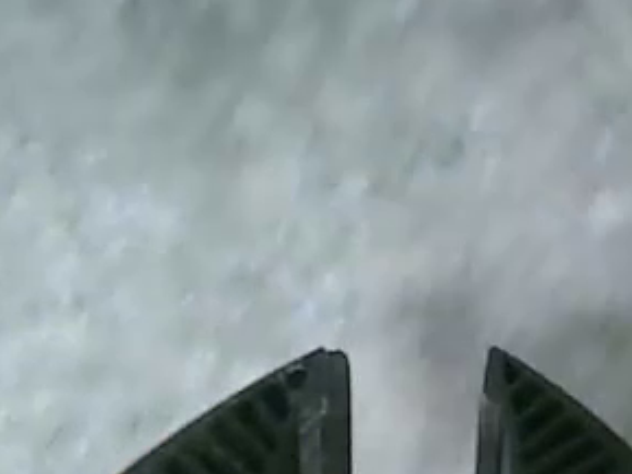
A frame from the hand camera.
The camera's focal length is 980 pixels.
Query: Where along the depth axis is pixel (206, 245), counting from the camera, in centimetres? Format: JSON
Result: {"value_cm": 14.3}
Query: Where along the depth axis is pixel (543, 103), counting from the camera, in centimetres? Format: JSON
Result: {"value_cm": 12.7}
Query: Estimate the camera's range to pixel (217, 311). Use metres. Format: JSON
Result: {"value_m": 0.148}
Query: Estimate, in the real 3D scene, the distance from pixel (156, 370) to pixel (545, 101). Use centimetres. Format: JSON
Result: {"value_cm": 7.2}
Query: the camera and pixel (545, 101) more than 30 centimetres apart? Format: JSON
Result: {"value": false}
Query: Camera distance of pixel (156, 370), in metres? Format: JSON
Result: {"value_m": 0.154}
